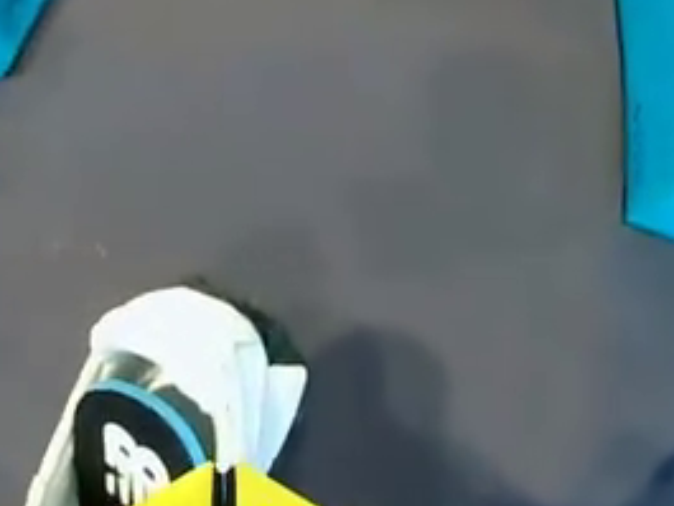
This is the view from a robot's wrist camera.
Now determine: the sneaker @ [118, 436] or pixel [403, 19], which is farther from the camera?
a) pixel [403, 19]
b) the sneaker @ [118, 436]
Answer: a
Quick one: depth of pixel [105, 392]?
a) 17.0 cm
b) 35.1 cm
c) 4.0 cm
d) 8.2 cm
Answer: a
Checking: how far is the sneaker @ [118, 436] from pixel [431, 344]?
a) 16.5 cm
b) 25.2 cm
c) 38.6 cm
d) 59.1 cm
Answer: a
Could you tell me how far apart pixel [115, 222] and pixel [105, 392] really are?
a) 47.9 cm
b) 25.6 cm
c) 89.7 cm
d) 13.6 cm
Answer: d
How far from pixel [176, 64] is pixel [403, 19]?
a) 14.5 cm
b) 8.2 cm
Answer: a
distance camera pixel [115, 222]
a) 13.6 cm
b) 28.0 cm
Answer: b
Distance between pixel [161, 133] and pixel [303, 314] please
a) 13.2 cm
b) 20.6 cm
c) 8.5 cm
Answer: a
